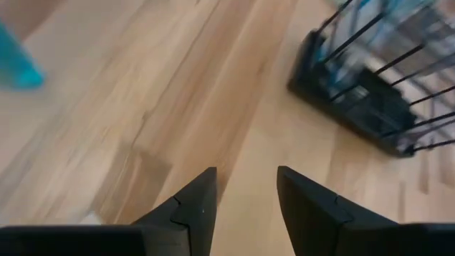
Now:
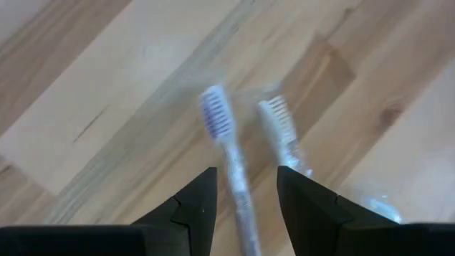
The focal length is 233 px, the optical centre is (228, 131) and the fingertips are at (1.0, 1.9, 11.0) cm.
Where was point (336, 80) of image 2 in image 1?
[153, 177]
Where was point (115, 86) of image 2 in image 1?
out of view
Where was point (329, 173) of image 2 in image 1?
out of view
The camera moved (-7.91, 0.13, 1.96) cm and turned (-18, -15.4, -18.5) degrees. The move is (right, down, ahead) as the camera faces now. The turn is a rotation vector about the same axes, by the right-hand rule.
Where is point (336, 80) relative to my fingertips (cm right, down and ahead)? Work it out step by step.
In image 1: (153, 177)
Lens distortion: small
Without the rotation = (153, 177) rotated by (18, 15.4, 18.5) degrees = (219, 88)
Parallax in x = 219 - 336 = -117 px
Pixels from centre = 219 - 228 = -9 px
Depth = (focal length · move right - pixels from centre · move ahead) / parallax = (233 · (-7.91) - (-9) · 1.96) / (-117) = (-1843.03 - (-17.64)) / (-117) = -1825.39 / (-117) = 15.6 cm
Right of the camera = (x - centre x) · depth / focal length = (336 - 228) · 15.6 / 233 = 7.2 cm
Down from the camera = (y - centre y) · depth / focal length = (80 - 131) · 15.6 / 233 = -3.4 cm
Offset = (right, down, depth) - fingertips = (7.2, -3.4, 15.6) - (1.0, 1.9, 11.0) = (6.2, -5.3, 4.6) cm
Between the fingers? no
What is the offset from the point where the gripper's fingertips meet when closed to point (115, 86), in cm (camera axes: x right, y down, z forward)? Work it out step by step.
In image 1: out of view, so can't triangulate
Depth by eye ≈ 13.8 cm
Right of the camera = (x - centre x) · depth / focal length = (115 - 228) · 13.8 / 233 = -6.7 cm
Down from the camera = (y - centre y) · depth / focal length = (86 - 131) · 13.8 / 233 = -2.7 cm
Offset = (right, down, depth) - fingertips = (-6.7, -2.7, 13.8) - (1.0, 1.9, 11.0) = (-7.7, -4.6, 2.8) cm
Between the fingers? no
